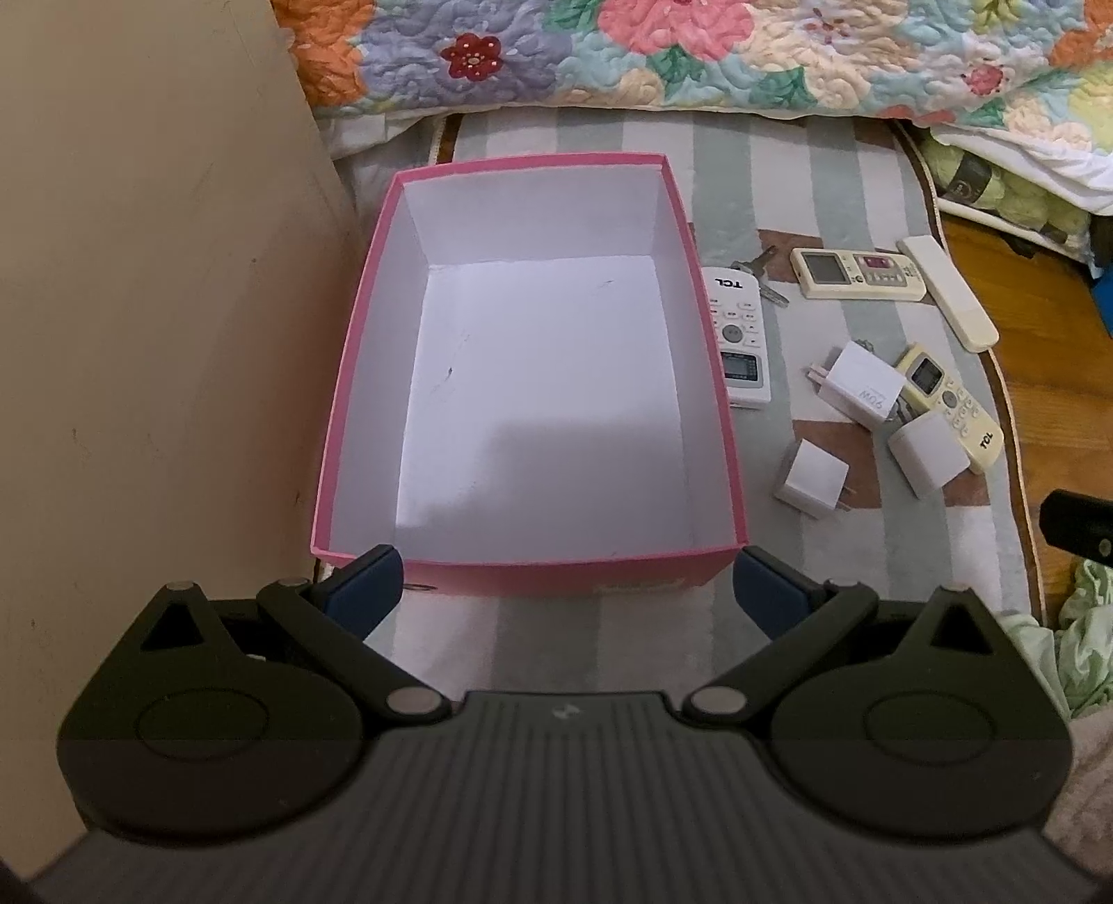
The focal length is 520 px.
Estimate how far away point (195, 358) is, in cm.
20.9
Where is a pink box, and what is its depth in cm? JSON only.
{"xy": [531, 418], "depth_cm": 36.7}
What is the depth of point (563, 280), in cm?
41.3
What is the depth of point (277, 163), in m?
0.249
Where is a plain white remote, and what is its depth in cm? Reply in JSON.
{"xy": [956, 300], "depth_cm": 38.1}
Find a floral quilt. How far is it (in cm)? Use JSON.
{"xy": [840, 54], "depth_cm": 30.7}
